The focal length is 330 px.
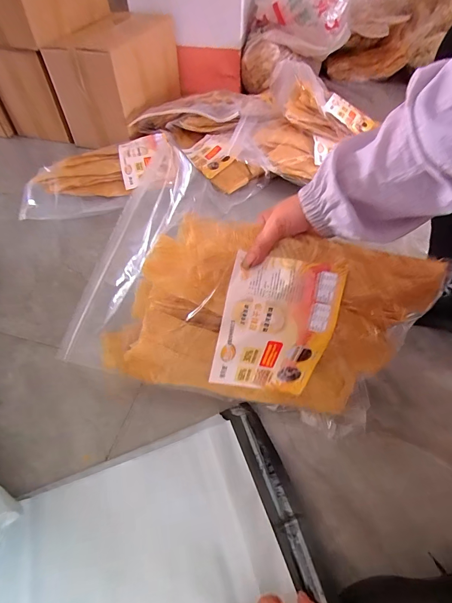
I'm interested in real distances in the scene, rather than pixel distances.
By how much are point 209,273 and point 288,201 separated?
128mm

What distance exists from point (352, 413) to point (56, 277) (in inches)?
24.92

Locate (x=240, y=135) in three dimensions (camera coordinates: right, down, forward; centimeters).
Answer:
(3.9, -43.3, 85.6)

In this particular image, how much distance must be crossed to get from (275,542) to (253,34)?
1.398m

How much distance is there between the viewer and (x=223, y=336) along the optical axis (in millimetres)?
426

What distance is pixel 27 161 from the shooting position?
1174 millimetres

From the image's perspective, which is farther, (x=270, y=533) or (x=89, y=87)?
(x=89, y=87)

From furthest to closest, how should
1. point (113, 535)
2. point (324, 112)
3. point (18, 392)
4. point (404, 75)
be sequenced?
point (404, 75) → point (324, 112) → point (18, 392) → point (113, 535)

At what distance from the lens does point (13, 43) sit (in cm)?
88.9

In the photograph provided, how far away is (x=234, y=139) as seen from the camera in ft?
2.774

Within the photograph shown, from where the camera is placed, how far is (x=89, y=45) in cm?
89.5

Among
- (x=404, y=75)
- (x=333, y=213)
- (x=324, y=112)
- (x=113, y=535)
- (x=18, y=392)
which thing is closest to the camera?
(x=333, y=213)

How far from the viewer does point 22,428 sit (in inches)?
19.99

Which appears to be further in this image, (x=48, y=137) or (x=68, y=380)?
(x=48, y=137)

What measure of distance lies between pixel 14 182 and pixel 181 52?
773 mm

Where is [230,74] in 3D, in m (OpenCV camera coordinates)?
(0.017, -0.839, 1.212)

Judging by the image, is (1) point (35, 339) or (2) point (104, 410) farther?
(1) point (35, 339)

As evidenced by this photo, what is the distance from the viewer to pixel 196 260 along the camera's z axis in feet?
1.294

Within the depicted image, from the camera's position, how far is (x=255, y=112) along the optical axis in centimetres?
96.8

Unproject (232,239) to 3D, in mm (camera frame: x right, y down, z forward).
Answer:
(8, -77, 411)

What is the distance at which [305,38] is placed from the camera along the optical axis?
3.471ft

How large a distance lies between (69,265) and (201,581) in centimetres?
61.7
